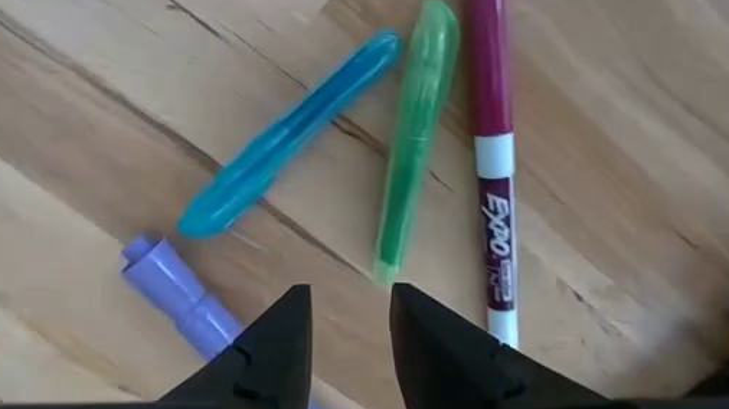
1. how far left-right is the purple marker near (183, 297) relative to the hand
Give it in cm. No need to be exact.
From here, 5 cm to the left.
2. How far to go forward till I'm level with the purple marker near (183, 297) (cm)? No need to be exact.
4 cm or so.
